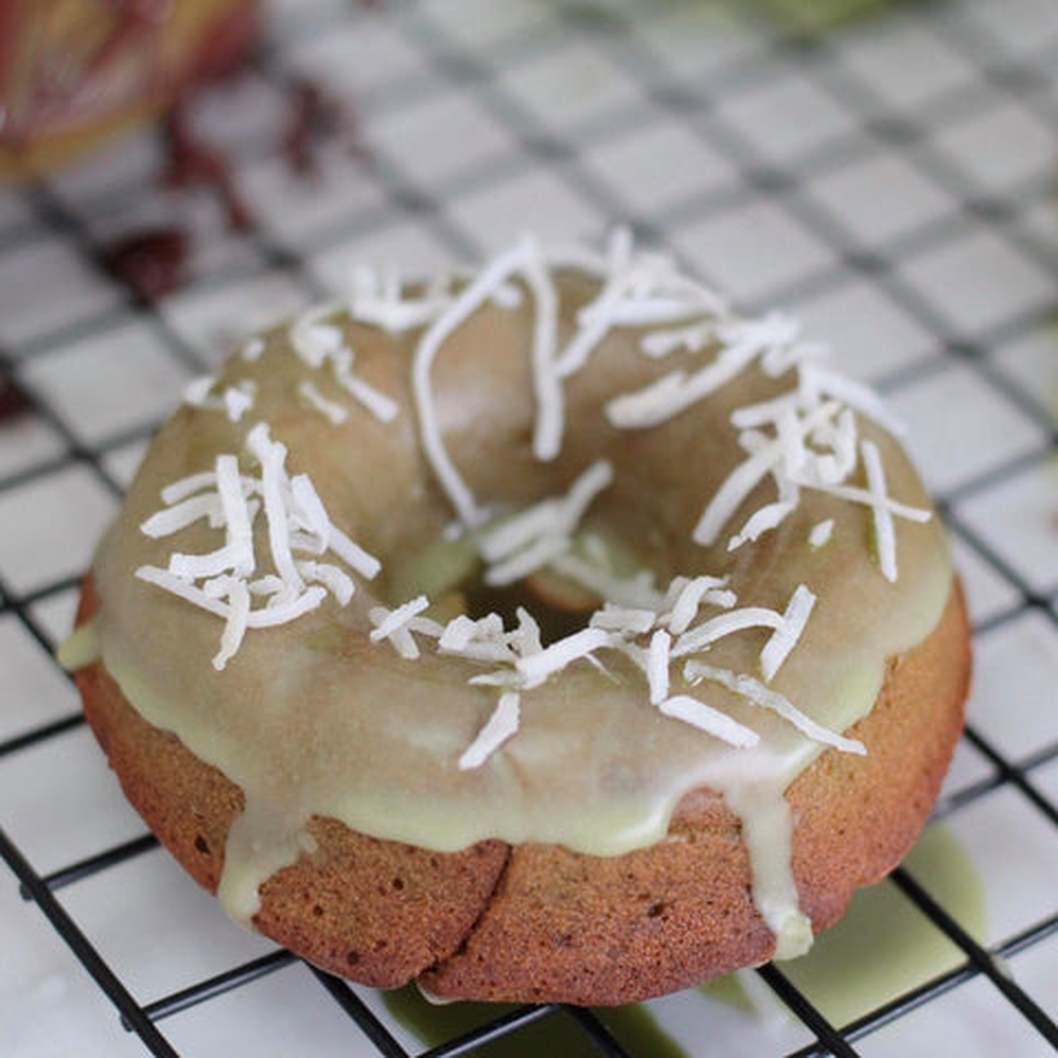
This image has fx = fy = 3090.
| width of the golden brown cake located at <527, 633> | 3.1 inches |
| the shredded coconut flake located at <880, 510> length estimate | 0.5 inches |
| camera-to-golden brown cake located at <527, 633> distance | 10.7 inches |
